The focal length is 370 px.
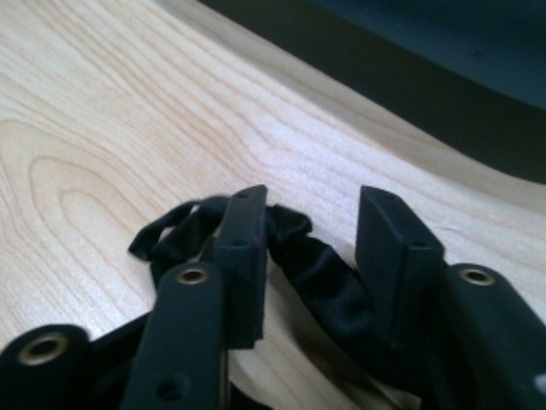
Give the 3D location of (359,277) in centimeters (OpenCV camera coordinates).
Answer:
(2.1, 1.8, 8.9)

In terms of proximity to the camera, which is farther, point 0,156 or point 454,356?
point 0,156

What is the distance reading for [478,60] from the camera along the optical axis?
14.1 cm

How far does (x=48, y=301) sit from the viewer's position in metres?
0.117

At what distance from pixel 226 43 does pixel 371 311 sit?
13.0 cm

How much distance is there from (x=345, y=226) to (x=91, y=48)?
0.460 feet

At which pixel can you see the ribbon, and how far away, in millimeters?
[323,277], 85 millimeters

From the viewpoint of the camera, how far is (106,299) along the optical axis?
11.5cm

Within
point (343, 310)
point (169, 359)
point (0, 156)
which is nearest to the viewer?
point (169, 359)

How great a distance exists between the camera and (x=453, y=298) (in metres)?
0.063

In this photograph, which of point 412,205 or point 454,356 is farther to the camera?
point 412,205

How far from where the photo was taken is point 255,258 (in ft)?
0.236

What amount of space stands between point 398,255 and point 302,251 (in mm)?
24

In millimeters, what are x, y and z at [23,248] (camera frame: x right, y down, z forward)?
(-84, 15, 126)

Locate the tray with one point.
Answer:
[519,94]

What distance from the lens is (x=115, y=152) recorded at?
0.141 meters

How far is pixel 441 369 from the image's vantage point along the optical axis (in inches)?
2.54

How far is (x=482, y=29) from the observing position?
0.149 metres

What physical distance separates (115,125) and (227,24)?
68 millimetres
